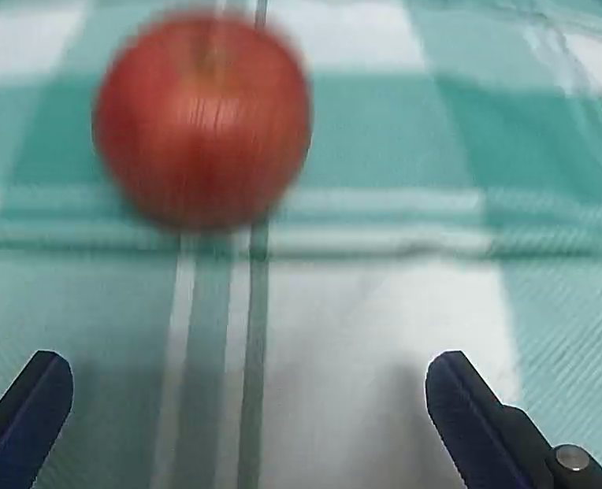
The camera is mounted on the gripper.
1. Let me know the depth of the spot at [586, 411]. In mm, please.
127
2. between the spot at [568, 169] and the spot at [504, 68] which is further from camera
spot at [504, 68]
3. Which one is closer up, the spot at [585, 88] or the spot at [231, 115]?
spot at [231, 115]
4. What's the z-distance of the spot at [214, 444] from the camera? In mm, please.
118
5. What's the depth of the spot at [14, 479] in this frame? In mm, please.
72
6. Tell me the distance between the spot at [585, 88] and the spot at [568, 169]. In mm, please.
72
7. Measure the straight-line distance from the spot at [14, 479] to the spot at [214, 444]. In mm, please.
56
